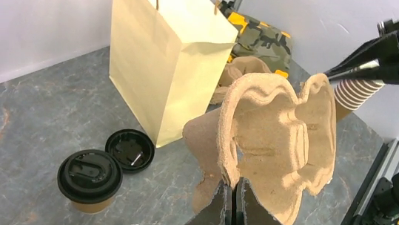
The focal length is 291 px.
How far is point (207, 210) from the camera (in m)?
0.099
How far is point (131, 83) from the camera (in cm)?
57.9
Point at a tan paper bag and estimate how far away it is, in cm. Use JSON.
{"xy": [163, 50], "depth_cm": 44.2}
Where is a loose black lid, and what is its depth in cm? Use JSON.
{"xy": [130, 149], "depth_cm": 56.9}
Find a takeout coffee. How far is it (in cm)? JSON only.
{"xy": [89, 180], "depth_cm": 42.2}
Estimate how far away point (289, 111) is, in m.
0.205
